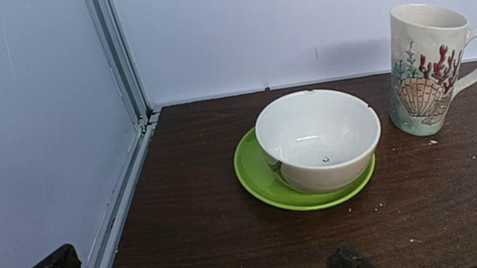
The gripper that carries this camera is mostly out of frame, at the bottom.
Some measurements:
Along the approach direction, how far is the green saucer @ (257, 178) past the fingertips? 0.181 metres
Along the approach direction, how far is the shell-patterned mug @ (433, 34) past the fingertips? 0.170 metres
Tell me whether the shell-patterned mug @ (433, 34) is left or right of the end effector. Right
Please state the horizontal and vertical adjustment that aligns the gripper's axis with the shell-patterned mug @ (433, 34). Right by 0.220 metres, then up by 0.064 metres
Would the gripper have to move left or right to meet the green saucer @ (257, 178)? Right
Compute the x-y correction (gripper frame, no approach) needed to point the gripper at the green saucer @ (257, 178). Right by 0.056 metres, then down by 0.098 metres
